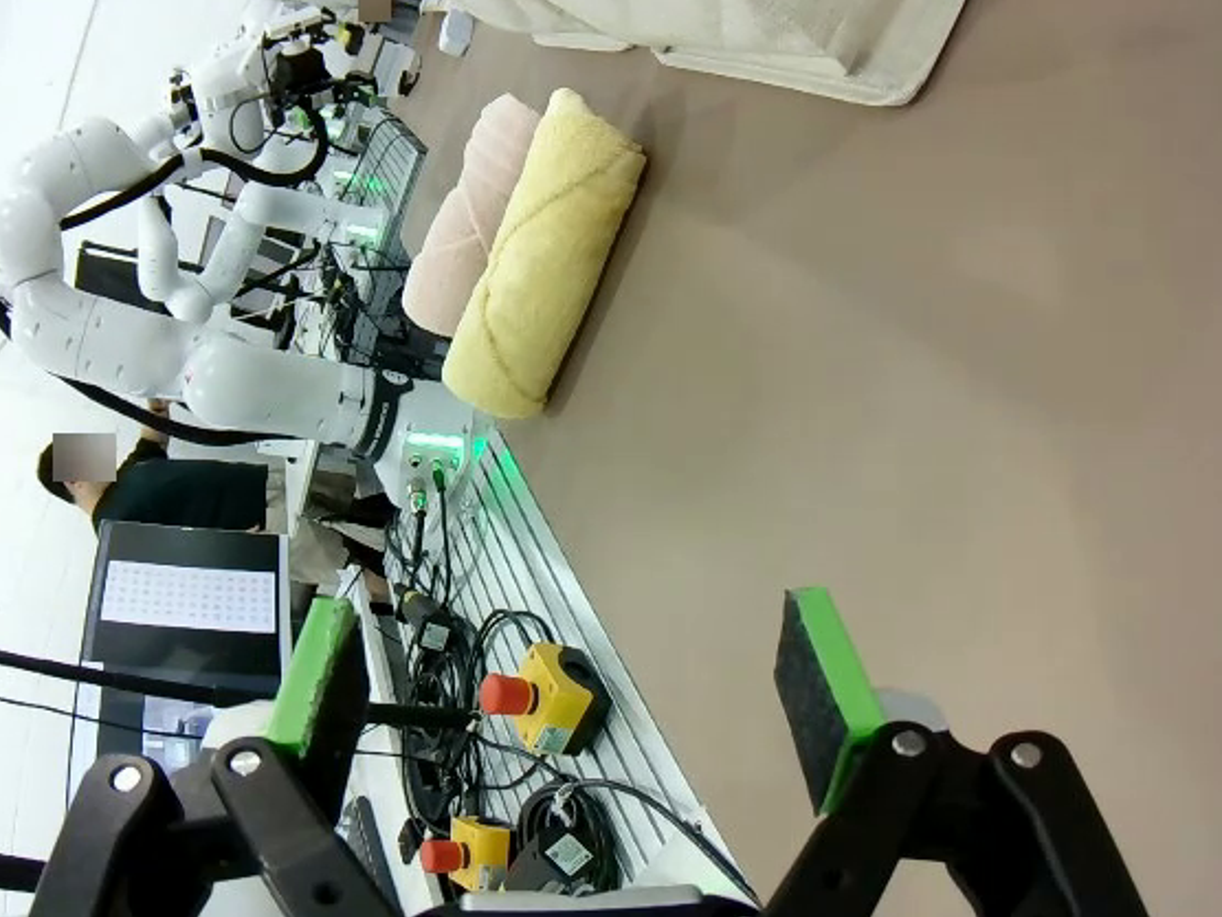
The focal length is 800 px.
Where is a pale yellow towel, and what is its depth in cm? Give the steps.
Position in the image: (543, 253)
Edge pixels: (483, 410), (603, 120)
Apparent span = sqrt((603 - 483)**2 + (410 - 120)**2) = 314 px
True span ~ 21.8 cm
Depth = focal length * true span / apparent span = 800 * 21.8 / 314 = 55.5 cm
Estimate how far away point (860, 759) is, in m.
0.097
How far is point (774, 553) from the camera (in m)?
0.348
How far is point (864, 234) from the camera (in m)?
0.340
